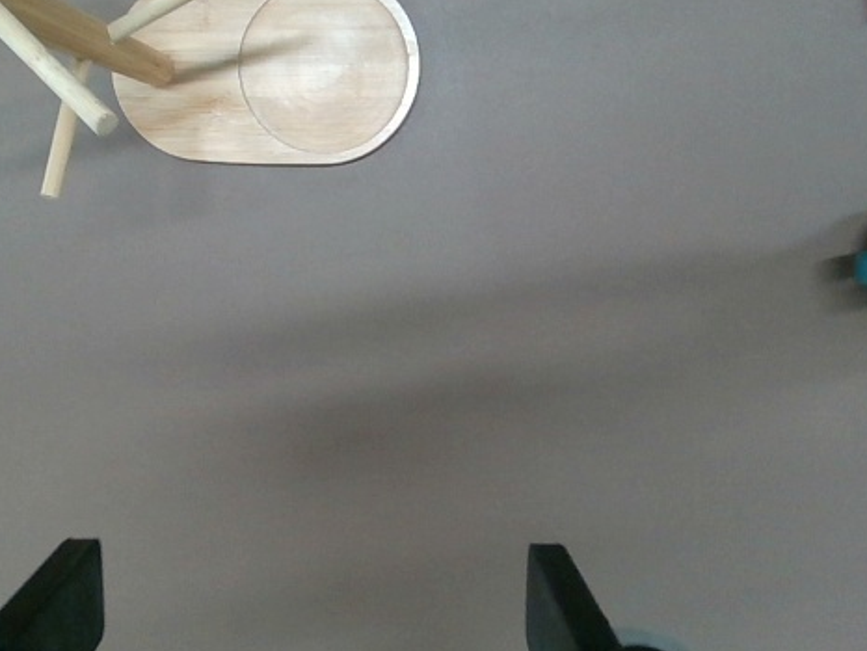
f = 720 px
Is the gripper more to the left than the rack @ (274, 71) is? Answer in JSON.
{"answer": false}

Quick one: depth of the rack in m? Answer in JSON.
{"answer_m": 0.506}

